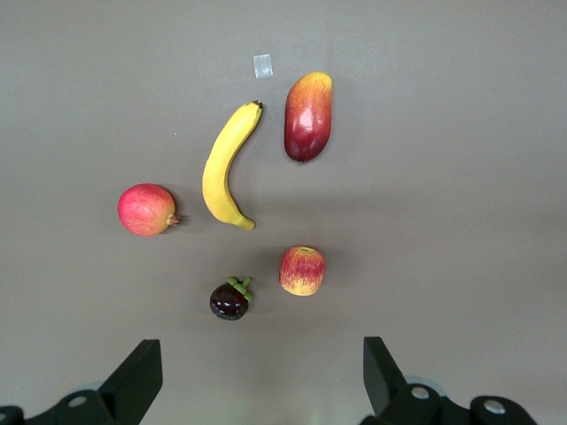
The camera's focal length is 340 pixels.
1. In a sideways sweep starting at the far right edge of the camera view, does the gripper line up with the banana at x=241, y=124 before or after its current spot?
after
2. If a waterline drawn on the image rose steadily from its bottom edge, which of the apple at x=302, y=267 or the banana at x=241, y=124 would it reach first?
the apple
